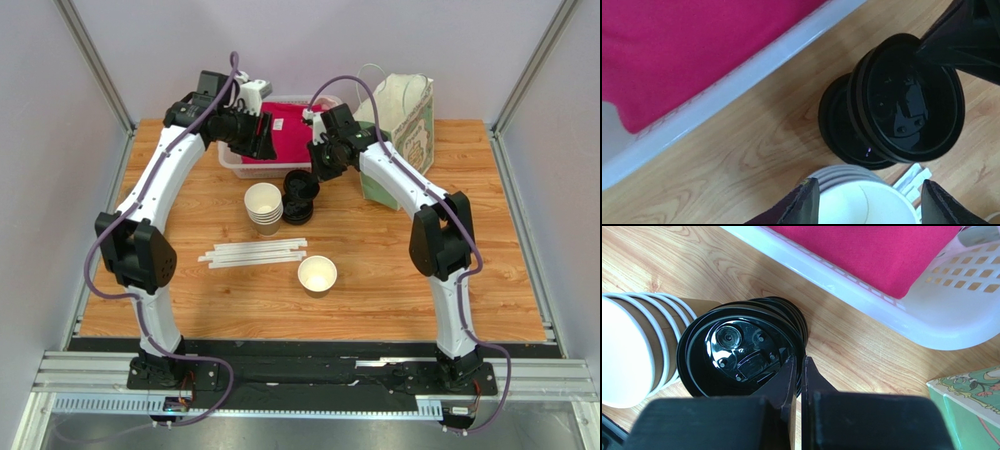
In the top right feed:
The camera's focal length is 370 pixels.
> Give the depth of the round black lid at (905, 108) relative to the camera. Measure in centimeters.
~26.4cm
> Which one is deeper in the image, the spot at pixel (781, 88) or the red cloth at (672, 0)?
the spot at pixel (781, 88)
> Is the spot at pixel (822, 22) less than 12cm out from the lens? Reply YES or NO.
NO
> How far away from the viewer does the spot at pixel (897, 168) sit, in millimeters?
~383mm
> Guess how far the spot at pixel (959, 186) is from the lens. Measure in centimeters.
~39.2cm
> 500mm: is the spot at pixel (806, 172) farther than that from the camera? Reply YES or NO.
NO
